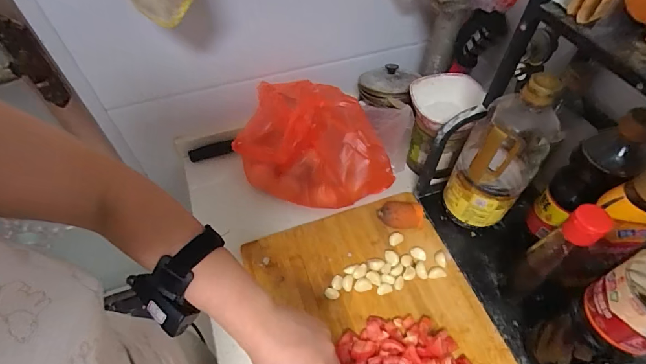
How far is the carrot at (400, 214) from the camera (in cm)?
59.5
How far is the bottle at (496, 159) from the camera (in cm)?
49.9
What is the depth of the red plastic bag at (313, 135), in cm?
63.4
